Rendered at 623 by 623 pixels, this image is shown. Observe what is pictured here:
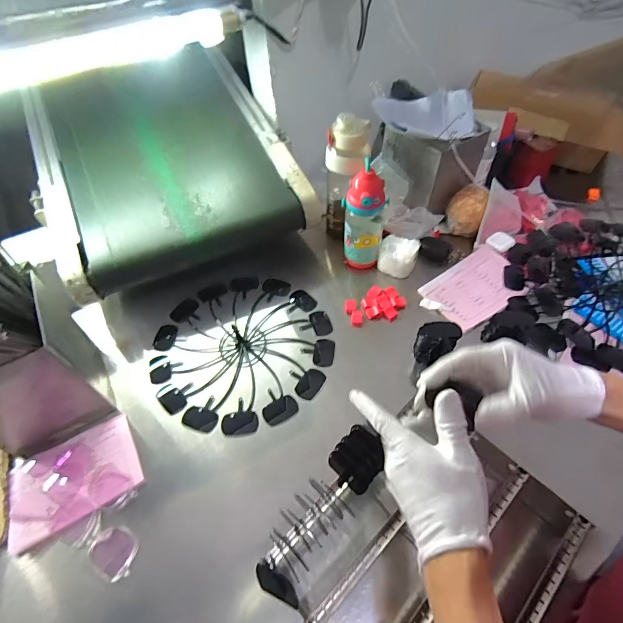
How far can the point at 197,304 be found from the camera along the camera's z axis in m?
0.751

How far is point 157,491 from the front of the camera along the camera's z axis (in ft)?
2.289

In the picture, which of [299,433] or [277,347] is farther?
[277,347]

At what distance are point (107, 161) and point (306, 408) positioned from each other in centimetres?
64.4

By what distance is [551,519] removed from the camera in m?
0.487

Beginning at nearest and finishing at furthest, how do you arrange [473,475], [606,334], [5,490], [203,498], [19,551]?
[473,475] < [19,551] < [5,490] < [606,334] < [203,498]

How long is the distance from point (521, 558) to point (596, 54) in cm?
168.0

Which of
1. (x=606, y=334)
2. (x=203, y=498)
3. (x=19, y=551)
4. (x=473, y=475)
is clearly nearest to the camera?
(x=473, y=475)

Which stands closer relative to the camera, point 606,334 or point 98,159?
point 606,334

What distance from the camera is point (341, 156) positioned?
2.273ft

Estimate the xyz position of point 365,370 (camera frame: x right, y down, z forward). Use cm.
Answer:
(9.3, 10.1, 64.1)

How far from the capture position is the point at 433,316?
2.307ft

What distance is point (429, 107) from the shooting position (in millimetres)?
760

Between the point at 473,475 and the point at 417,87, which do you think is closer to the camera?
the point at 473,475

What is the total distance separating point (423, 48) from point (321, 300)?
0.678 meters

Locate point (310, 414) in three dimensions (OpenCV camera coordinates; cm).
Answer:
(-0.2, 16.5, 59.8)

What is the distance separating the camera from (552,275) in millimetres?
719

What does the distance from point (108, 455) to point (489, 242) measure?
796mm

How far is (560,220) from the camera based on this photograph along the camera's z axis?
0.799 meters

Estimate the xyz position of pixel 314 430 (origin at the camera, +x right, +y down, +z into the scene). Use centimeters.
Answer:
(0.5, 18.5, 57.7)

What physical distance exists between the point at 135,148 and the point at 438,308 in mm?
697

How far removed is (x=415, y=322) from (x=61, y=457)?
62.0cm

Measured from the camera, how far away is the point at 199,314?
0.739m
